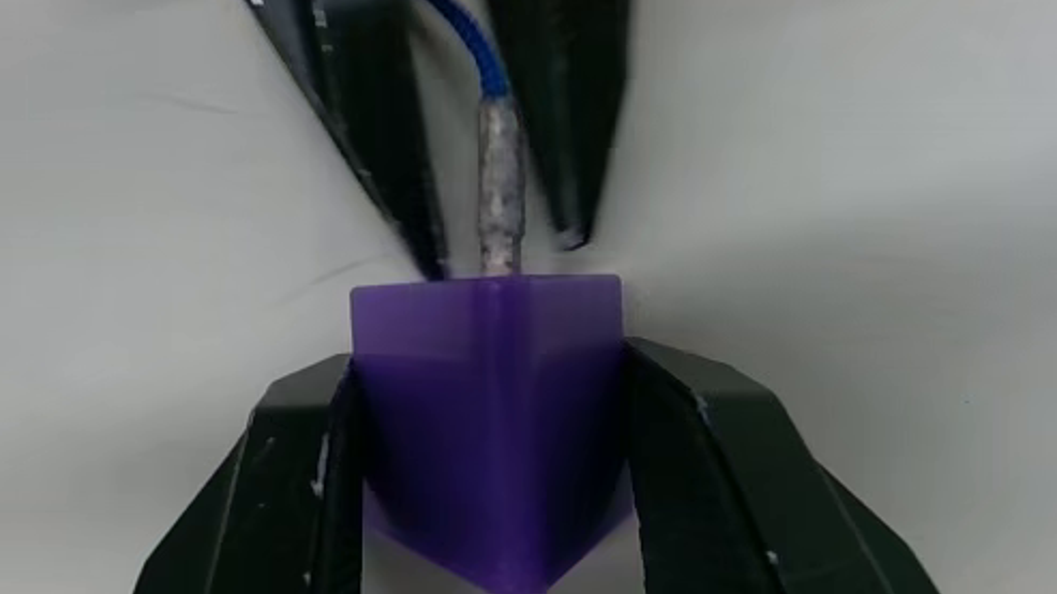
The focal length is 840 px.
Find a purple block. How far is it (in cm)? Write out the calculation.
Position in the image: (487, 374)
Opposite edges: (487, 279), (490, 590)
Span in pixels = √((490 - 487)² + (590 - 279)²) = 311 px
Physical span ≈ 2.9 cm
Depth = focal length · physical span / span in pixels = 840 · 2.9 / 311 = 7.8 cm
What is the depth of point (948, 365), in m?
0.10
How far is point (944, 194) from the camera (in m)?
0.10
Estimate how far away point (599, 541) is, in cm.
8.7
